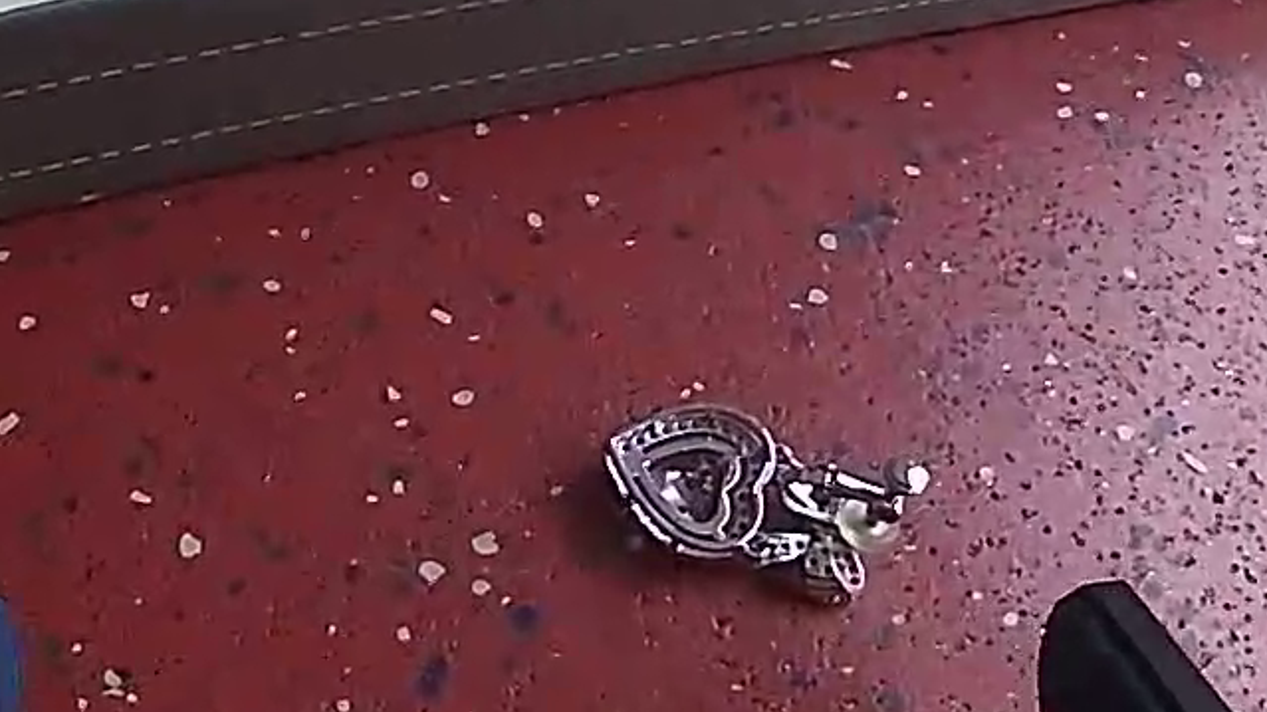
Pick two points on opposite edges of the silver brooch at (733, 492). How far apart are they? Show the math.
Real size ≈ 3.3 cm
Opposite edges: (606, 455), (893, 540)
Size in pixels = √((893 − 606)² + (540 − 455)²) = 299 px
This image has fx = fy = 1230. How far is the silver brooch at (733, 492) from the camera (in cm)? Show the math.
Depth = focal length × real size ÷ size in pixels = 1230 × 3.3 ÷ 299 = 13.6 cm
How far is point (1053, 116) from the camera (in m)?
0.177
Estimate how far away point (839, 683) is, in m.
0.125
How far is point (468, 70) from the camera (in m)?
0.157
